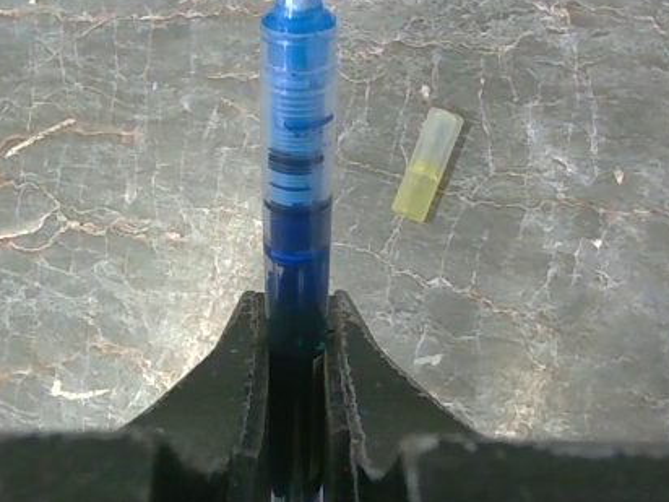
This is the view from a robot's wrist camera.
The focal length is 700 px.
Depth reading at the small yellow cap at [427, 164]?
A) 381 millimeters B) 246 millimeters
B) 246 millimeters
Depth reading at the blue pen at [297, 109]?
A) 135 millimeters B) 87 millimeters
B) 87 millimeters
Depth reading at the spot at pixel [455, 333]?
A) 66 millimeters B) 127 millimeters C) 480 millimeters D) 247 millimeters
D) 247 millimeters
